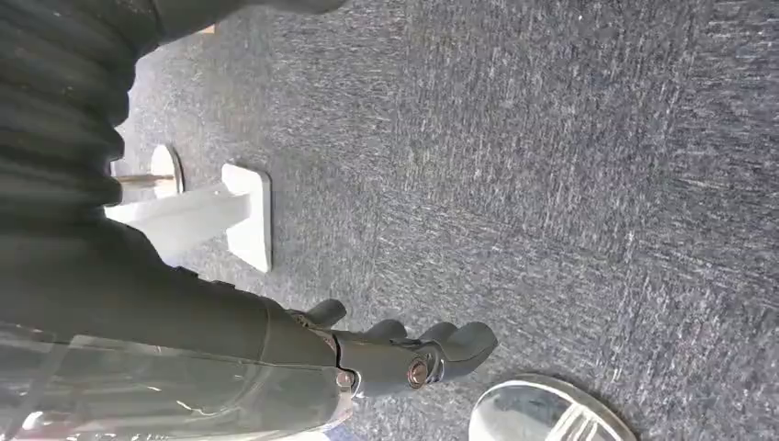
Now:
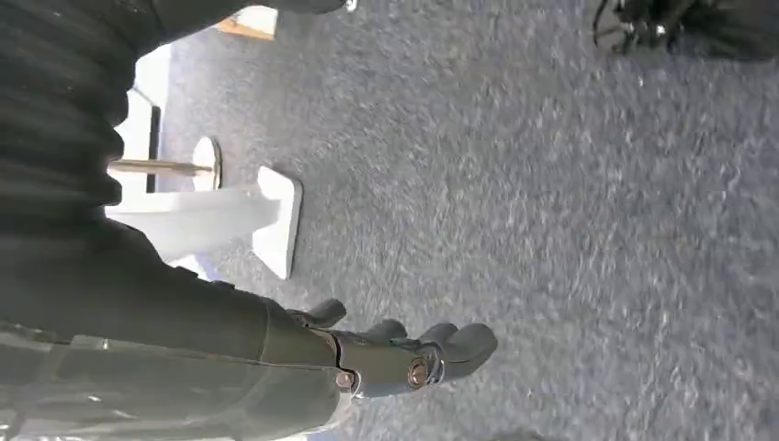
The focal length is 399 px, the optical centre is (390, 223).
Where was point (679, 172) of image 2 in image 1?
[625, 97]
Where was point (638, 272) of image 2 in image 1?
[602, 198]
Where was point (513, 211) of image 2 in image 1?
[479, 162]
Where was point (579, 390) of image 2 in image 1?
[563, 319]
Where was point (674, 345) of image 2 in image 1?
[642, 260]
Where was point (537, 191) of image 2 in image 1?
[499, 139]
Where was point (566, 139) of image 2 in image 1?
[519, 84]
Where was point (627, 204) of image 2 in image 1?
[583, 136]
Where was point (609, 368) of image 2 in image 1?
[588, 293]
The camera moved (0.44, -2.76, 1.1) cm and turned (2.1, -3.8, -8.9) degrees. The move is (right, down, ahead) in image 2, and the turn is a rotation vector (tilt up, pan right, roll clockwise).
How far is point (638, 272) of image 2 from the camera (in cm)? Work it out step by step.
Match in image 1: (602, 198)
Lens distortion: small
Corrected for the turn = (602, 198) rotated by (-2.1, 3.8, 8.9) degrees = (637, 248)
Parallax in y = 248 - 272 = -24 px
Pixels from centre = 248 - 223 = 25 px
Depth = (focal length * move down - pixels from centre * move ahead) / parallax = (399 * (-2.76) - 25 * 1.1) / (-24) = (-1101.24 - 27.5) / (-24) = -1128.74 / (-24) = 47.0 cm
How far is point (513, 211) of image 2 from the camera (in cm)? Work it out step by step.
Match in image 1: (479, 162)
Lens distortion: small
Corrected for the turn = (479, 162) rotated by (-2.1, 3.8, 8.9) degrees = (514, 193)
Parallax in y = 193 - 211 = -18 px
Pixels from centre = 193 - 223 = -30 px
Depth = (focal length * move down - pixels from centre * move ahead) / parallax = (399 * (-2.76) - (-30) * 1.1) / (-18) = (-1101.24 - (-33)) / (-18) = -1068.24 / (-18) = 59.3 cm
